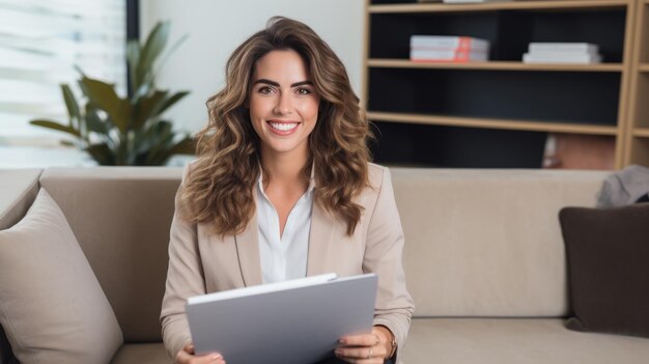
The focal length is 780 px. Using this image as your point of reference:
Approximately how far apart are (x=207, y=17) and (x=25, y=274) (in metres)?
3.27

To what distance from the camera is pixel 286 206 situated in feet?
5.46

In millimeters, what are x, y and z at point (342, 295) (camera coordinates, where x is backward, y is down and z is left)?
(-1292, 186, -30)

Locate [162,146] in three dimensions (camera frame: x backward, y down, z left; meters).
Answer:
(-3.82, -0.17, 0.79)

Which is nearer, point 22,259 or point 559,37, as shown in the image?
point 22,259

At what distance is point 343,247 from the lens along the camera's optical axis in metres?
1.63

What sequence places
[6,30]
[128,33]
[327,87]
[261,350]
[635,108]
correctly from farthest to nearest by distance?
1. [128,33]
2. [6,30]
3. [635,108]
4. [327,87]
5. [261,350]

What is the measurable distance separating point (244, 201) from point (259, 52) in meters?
0.31

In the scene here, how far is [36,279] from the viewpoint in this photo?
1.52 meters

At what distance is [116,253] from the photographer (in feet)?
6.30

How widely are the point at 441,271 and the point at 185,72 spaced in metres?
2.94

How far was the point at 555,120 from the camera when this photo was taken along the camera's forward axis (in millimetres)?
3684

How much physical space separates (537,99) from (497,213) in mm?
1784

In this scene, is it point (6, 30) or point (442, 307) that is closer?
point (442, 307)

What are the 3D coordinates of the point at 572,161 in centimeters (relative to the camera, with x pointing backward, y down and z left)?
(-349, -9, -111)

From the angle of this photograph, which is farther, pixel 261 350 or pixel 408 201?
pixel 408 201

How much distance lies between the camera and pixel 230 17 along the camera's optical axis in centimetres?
453

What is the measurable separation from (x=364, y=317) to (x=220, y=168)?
48 cm

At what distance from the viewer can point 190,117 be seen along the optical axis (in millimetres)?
4688

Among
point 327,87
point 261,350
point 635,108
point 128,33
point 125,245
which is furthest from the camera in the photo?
point 128,33

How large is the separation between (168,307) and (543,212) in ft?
3.56

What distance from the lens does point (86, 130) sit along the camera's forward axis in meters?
3.76

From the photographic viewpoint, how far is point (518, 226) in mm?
2133
